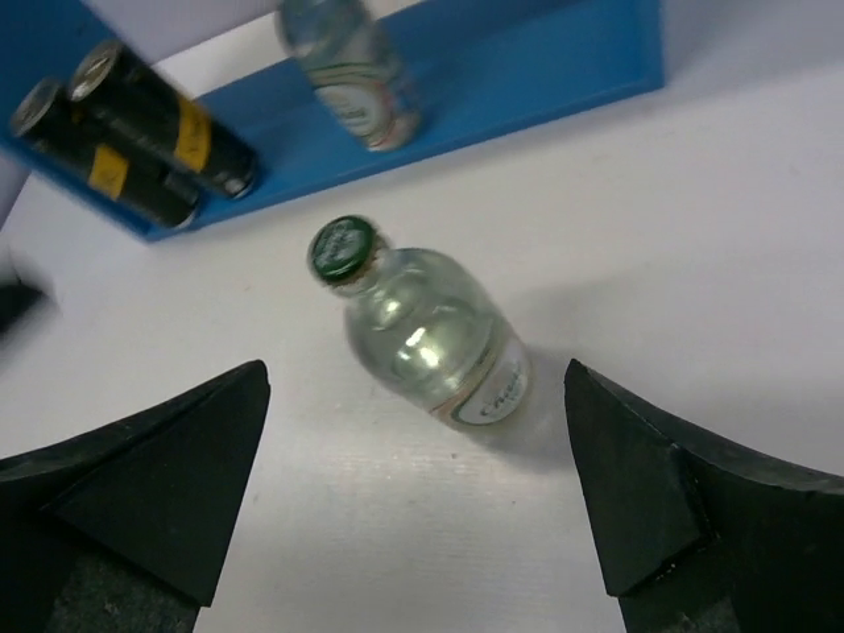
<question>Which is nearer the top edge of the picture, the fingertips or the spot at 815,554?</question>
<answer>The fingertips.</answer>
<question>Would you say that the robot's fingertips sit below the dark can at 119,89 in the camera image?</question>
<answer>Yes.</answer>
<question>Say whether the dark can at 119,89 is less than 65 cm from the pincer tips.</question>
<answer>Yes.</answer>
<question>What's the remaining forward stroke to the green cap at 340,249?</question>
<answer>5.2 cm.</answer>
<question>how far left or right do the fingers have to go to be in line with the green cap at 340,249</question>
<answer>Left: 2.7 cm.</answer>
